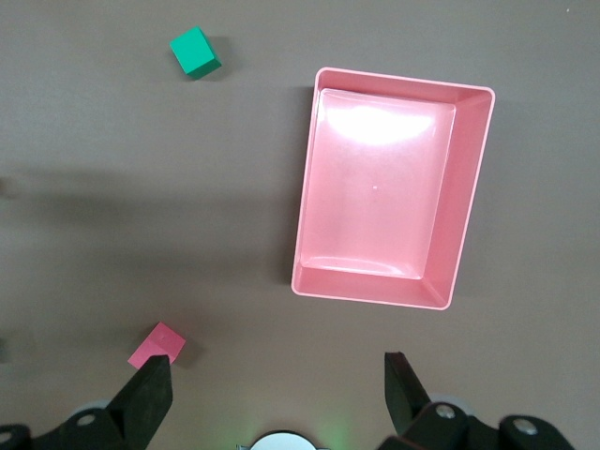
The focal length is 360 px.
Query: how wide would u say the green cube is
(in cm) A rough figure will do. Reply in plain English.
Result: About 5 centimetres.
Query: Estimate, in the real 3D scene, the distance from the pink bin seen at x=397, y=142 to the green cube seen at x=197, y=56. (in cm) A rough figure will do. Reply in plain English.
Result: Looks like 34 centimetres.
